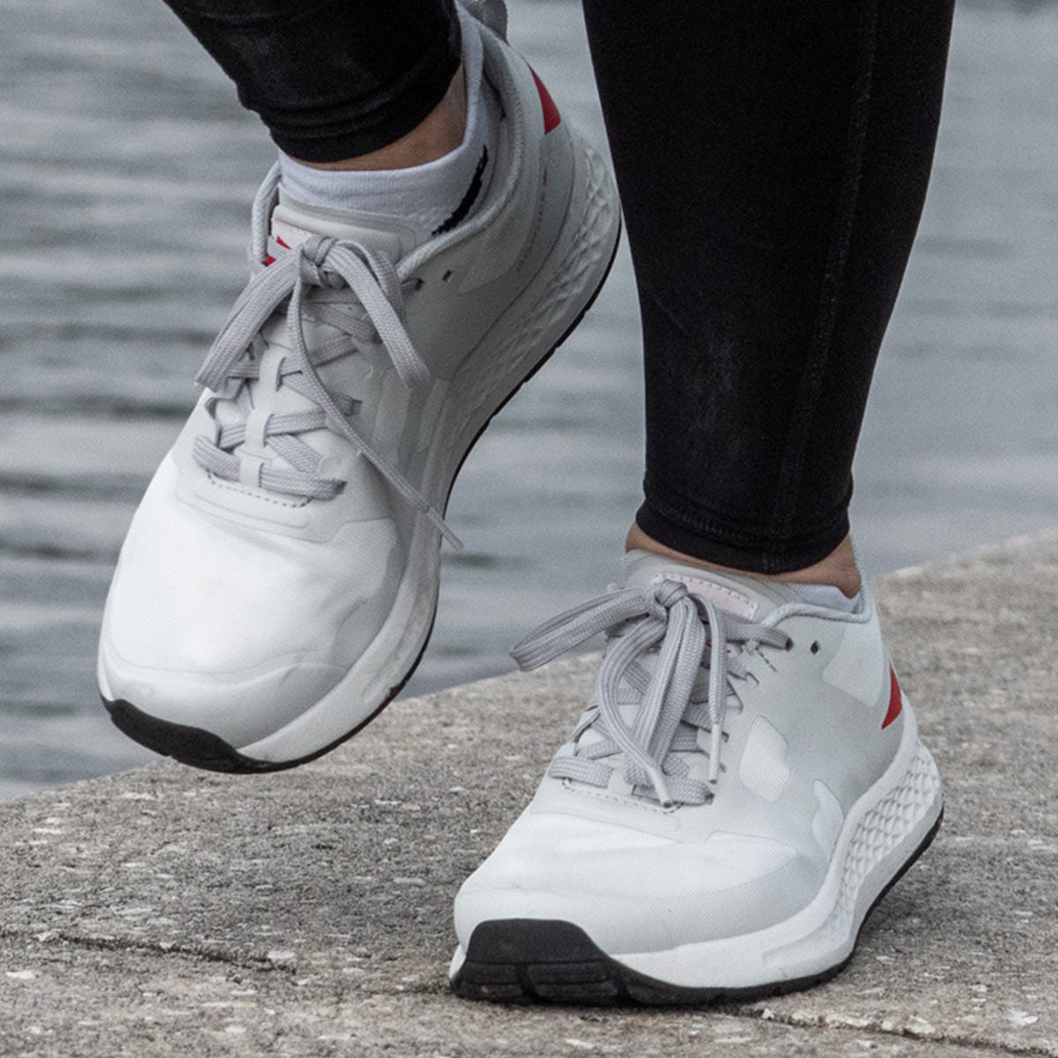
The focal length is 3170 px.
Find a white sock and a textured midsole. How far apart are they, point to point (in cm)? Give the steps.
White sock: at (417, 183), depth ≈ 99.9 cm
Textured midsole: at (445, 460), depth ≈ 106.4 cm
Offset in the image plane ≈ 8.6 cm
Depth offset = 106.4 − 99.9 = 6.5 cm
Total distance = √(offset in the image plane² + depth offset²) = √(8.6² + 6.5²) = 10.8 cm
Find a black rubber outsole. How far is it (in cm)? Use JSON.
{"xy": [222, 750], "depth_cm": 98.0}
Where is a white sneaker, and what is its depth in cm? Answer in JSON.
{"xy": [704, 802], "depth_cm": 98.3}
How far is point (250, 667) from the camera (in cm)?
98.1
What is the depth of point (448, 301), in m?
1.033
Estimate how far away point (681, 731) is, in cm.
99.5
